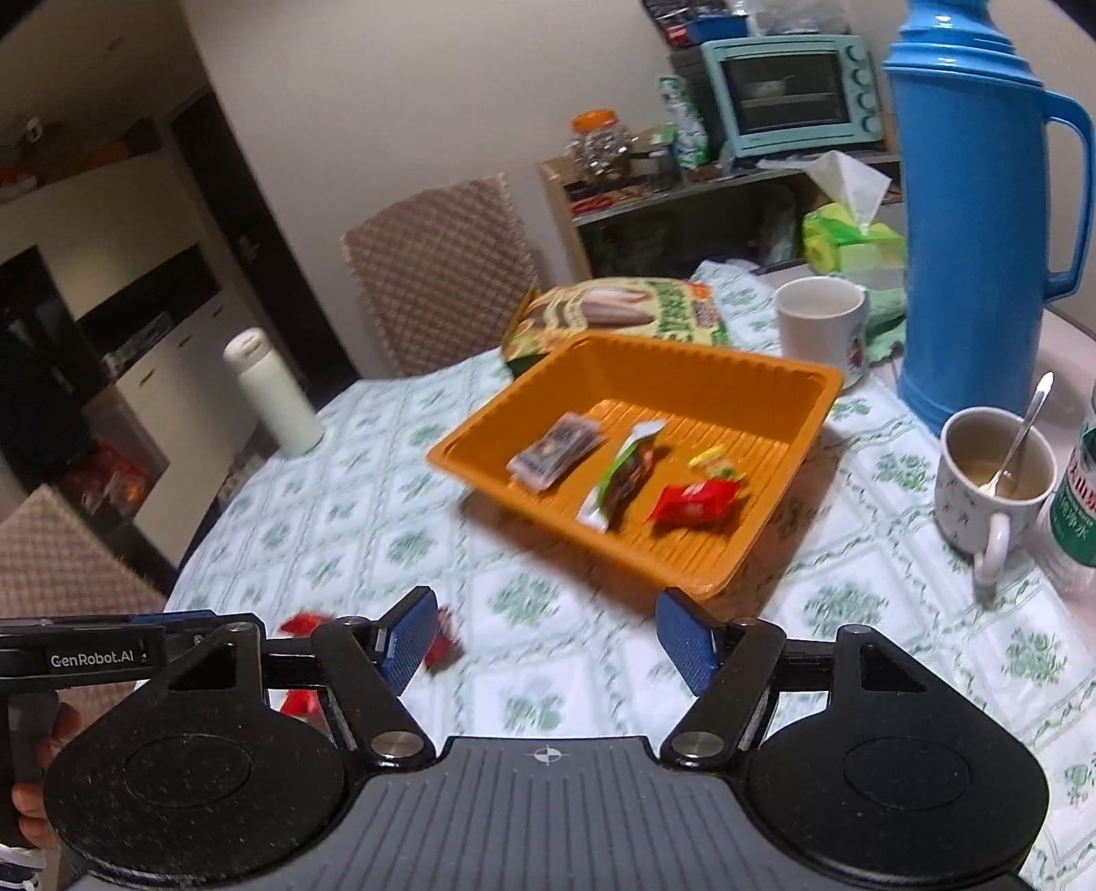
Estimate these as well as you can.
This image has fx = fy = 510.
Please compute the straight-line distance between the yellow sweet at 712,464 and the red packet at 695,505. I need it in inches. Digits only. 2.3
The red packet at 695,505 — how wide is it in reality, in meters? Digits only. 0.033
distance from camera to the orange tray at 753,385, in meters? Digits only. 0.381
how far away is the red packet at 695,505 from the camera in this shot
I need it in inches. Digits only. 13.3
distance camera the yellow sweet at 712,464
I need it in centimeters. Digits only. 38.0
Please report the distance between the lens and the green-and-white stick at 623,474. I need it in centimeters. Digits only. 38.3
